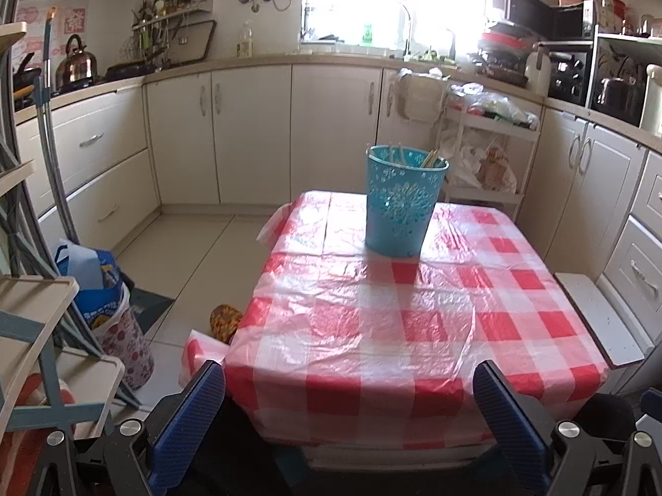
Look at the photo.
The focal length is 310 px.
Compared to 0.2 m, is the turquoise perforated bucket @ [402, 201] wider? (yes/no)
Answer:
No
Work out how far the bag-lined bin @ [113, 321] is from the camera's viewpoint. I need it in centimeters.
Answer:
58.0 cm
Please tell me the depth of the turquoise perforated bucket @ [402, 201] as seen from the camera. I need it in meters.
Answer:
0.459 m
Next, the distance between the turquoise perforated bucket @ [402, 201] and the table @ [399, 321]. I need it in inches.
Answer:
7.3 in
